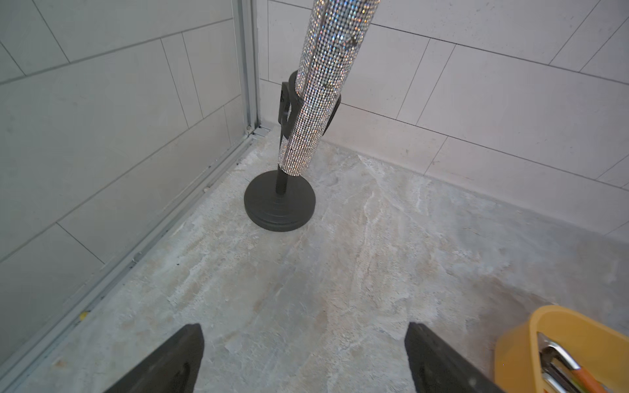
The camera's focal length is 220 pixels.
Checking the box at pixel 517,343 against the round black stand at pixel 280,207, the one with less depth is the box.
From the viewpoint, pixel 447,223 is farther than pixel 72,359 by approximately 160 millimeters.
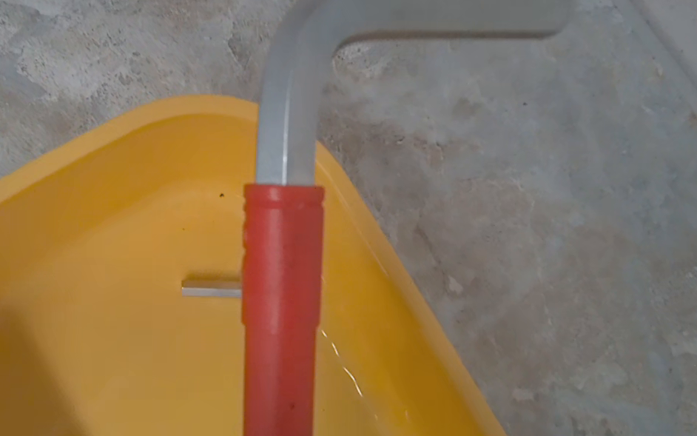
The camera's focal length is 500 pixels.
Checking the red hex key at pixel 281,312 against pixel 674,212, the one with less depth is the red hex key at pixel 281,312.
From the viewpoint, pixel 651,303 is farther than pixel 289,351 by approximately 193 millimeters.
